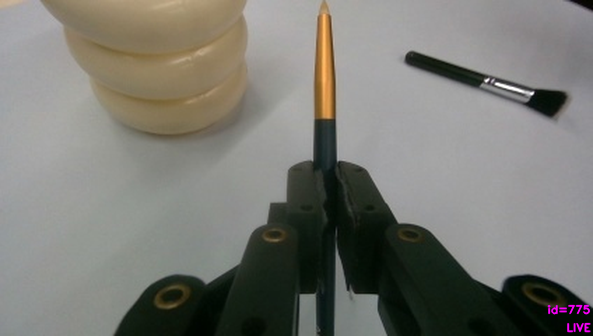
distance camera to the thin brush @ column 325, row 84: 8.9 centimeters
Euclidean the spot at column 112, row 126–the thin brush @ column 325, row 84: 17.6 centimeters
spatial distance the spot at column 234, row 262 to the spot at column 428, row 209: 13.3 centimeters
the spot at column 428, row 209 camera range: 20.8 centimeters
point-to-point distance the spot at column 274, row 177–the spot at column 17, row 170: 15.4 centimeters
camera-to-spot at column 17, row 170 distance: 18.0 centimeters
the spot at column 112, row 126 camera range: 20.5 centimeters
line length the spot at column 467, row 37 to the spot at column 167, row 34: 32.3 centimeters
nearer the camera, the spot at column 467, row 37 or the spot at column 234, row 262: the spot at column 234, row 262
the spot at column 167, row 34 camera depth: 14.1 centimeters
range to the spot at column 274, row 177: 20.3 centimeters
